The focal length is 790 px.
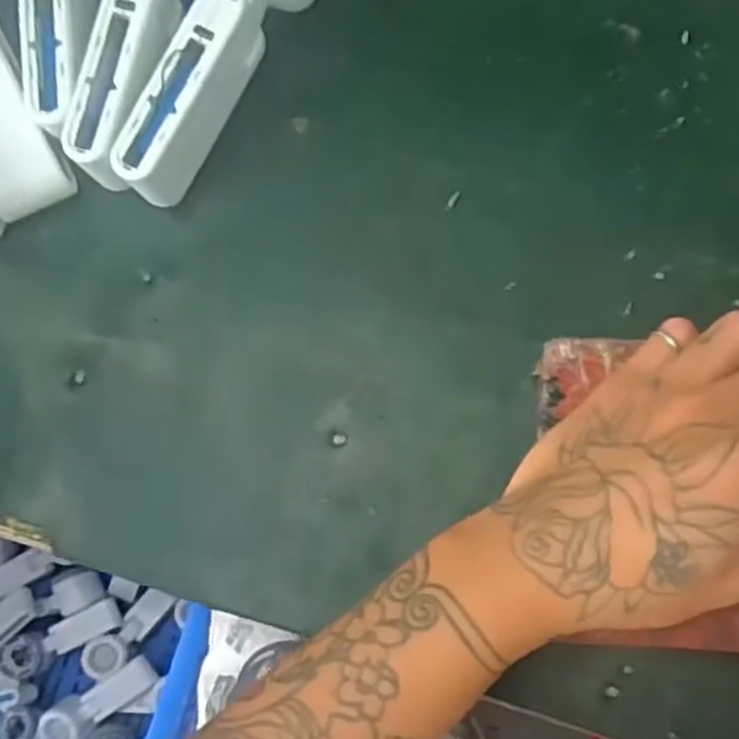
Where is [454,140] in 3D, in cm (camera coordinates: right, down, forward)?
(4.5, -11.7, 41.2)

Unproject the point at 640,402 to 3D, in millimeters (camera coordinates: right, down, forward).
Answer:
(103, 12, 291)

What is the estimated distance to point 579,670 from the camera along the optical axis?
1.139ft

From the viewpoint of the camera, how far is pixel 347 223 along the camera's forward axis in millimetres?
409

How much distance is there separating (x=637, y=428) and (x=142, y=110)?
0.27 m

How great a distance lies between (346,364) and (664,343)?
15.3cm

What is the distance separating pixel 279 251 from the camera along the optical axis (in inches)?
16.07

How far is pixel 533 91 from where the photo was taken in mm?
414

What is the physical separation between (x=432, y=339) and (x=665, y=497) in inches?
6.20

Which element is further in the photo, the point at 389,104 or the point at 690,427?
the point at 389,104

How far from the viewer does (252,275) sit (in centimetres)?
40.6

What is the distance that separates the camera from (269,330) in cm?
39.8

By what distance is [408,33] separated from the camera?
425mm

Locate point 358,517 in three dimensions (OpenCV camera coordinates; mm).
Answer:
(-5, 71, 378)

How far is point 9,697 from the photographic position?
3.469 feet

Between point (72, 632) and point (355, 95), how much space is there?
91.3 centimetres

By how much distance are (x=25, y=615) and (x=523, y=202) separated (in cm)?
94.5

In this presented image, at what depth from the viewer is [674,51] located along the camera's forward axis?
0.41m

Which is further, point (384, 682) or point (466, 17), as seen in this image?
point (466, 17)

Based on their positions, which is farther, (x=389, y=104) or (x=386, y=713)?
(x=389, y=104)

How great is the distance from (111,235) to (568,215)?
0.23 meters
